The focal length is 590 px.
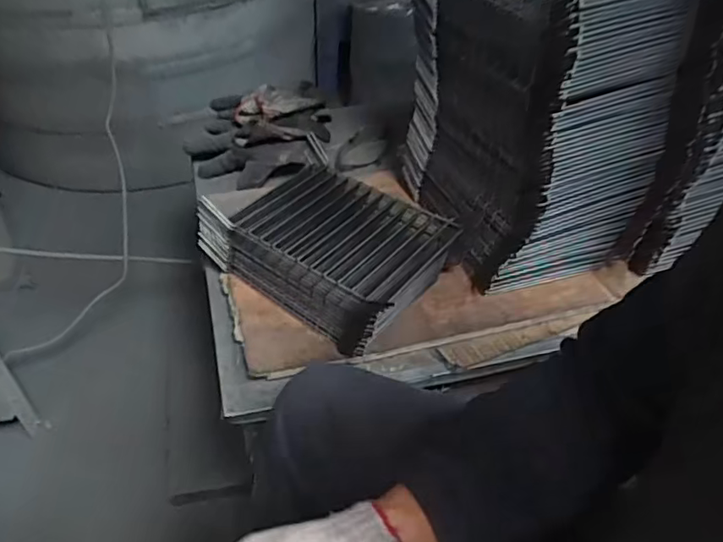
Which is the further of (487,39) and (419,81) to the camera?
(419,81)

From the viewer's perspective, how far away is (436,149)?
34.10 inches

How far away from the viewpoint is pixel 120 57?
4.899 ft

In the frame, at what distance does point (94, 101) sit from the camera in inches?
62.45

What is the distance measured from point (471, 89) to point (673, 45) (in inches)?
8.85

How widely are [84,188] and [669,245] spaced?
158.7 cm

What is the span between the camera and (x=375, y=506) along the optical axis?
1.322 ft

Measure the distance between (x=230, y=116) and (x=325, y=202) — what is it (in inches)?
12.74

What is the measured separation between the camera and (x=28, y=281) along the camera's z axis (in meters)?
1.396

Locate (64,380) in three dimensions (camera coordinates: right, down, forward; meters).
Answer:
(-0.655, 0.241, 1.271)

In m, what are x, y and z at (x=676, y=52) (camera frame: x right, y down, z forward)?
(0.359, -0.251, 0.688)

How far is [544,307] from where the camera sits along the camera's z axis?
0.812 metres

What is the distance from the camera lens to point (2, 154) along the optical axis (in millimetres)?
1692

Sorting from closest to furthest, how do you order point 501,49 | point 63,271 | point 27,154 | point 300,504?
point 300,504 < point 501,49 < point 63,271 < point 27,154

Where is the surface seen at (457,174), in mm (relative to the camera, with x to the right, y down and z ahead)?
(134, -136, 837)

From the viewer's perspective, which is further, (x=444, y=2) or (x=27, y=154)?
(x=27, y=154)

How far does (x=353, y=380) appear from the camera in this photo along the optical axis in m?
0.612

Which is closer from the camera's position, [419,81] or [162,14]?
[419,81]

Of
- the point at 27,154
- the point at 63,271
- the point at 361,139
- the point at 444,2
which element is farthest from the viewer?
the point at 27,154

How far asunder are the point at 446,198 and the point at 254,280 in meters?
0.303

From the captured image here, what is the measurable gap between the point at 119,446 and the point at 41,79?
0.981 m

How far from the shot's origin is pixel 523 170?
0.711 metres

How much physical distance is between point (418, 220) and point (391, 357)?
0.626 feet
